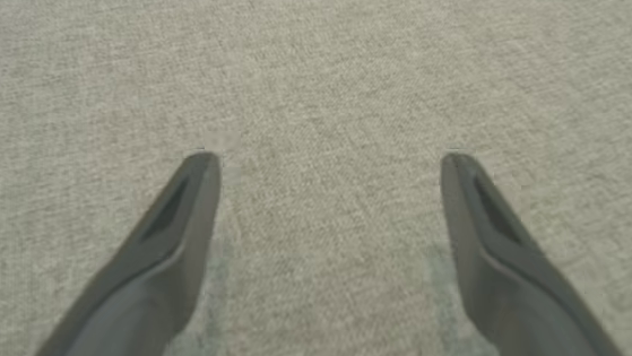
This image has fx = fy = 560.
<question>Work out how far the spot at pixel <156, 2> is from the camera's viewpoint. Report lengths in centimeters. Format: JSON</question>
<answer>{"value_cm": 19.1}</answer>
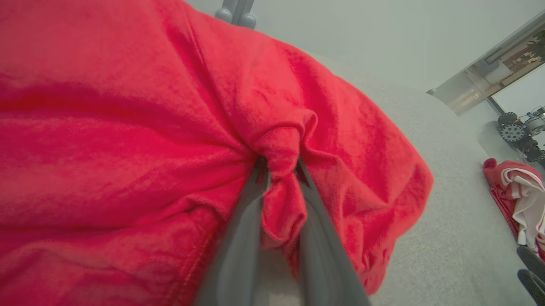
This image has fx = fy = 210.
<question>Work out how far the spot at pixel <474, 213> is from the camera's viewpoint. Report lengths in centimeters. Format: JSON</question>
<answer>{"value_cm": 26.2}</answer>
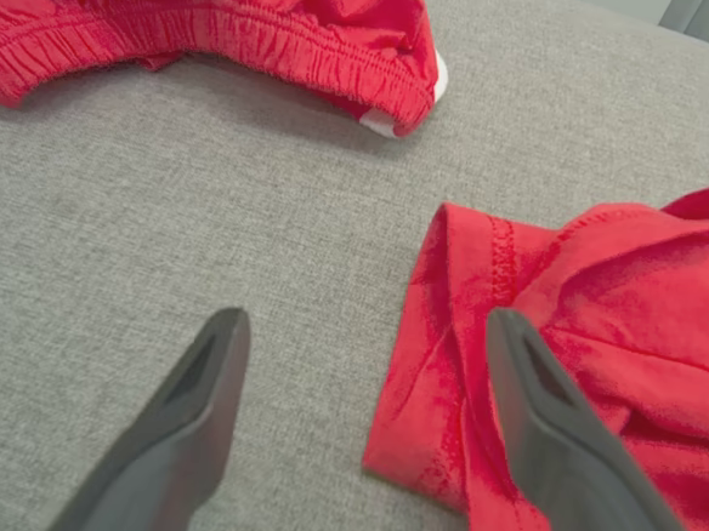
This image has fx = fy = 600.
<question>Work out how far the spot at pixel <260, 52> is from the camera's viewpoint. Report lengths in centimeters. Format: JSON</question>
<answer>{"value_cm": 18.7}</answer>
